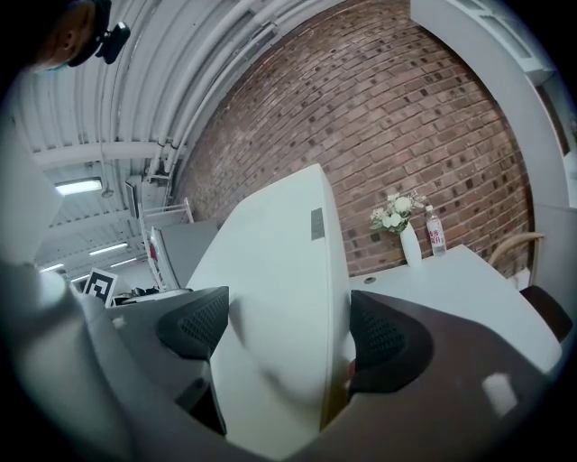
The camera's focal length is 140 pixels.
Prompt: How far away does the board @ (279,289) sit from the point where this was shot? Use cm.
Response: Roughly 8.3 cm.

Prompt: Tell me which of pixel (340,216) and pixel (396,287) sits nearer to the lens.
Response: Pixel (396,287), by the look of it.

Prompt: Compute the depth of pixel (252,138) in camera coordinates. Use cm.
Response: 87.2 cm.

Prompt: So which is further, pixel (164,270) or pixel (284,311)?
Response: Pixel (164,270) sits farther back.

